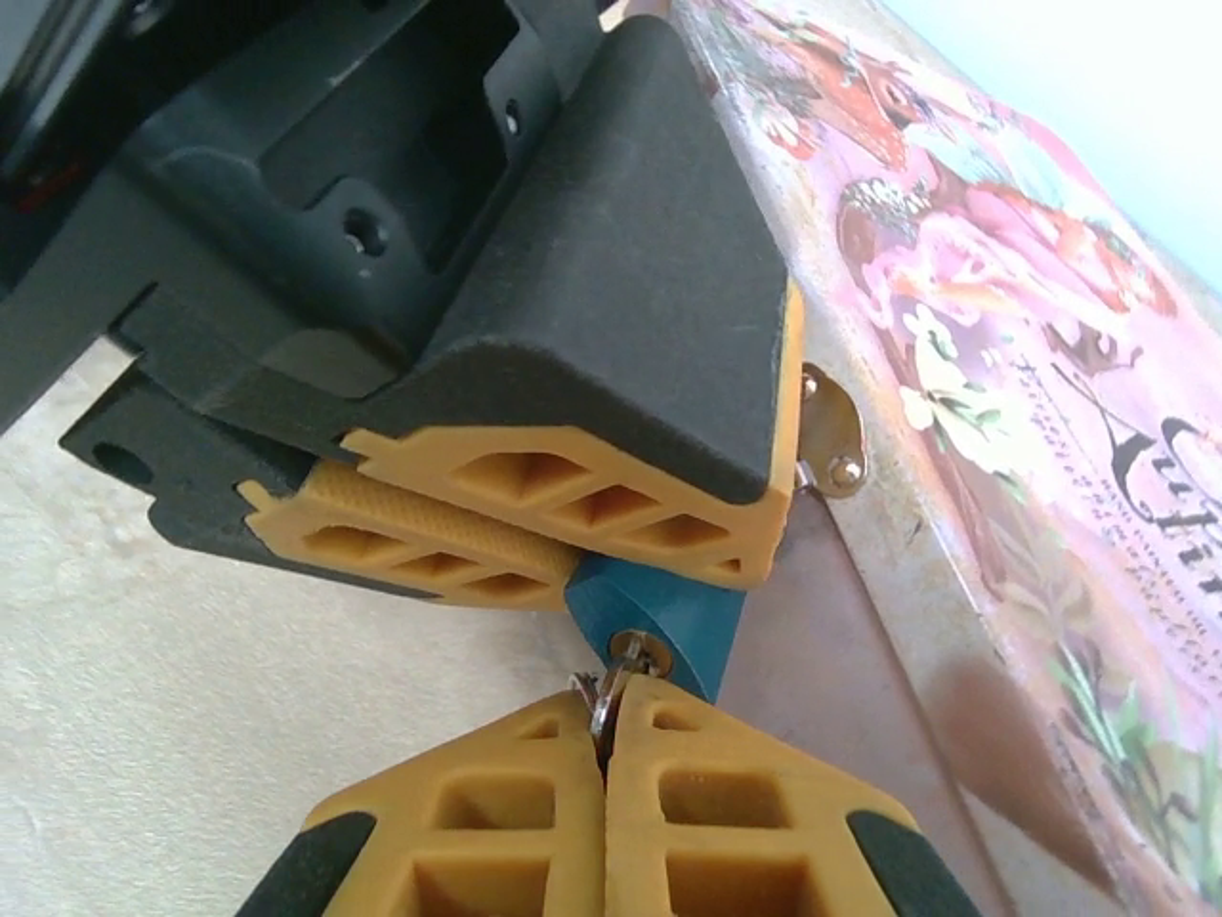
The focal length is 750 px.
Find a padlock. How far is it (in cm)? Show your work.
Pixel: (678, 619)
Endpoints: (567, 602), (729, 648)
Apparent size = √((729 − 567)² + (648 − 602)²) = 168 px
Actual size ≈ 2.2 cm
Distance = focal length × actual size ÷ apparent size = 750 × 2.2 ÷ 168 = 9.8 cm
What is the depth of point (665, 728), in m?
0.082
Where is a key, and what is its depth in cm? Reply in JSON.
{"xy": [606, 694], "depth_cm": 8.8}
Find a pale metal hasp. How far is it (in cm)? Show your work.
Pixel: (835, 449)
Endpoints: (832, 381), (832, 497)
Apparent size = 497 − 381 = 116 px
Actual size ≈ 1.8 cm
Distance = focal length × actual size ÷ apparent size = 750 × 1.8 ÷ 116 = 11.6 cm
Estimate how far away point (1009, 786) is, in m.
0.103
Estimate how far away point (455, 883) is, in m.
0.061
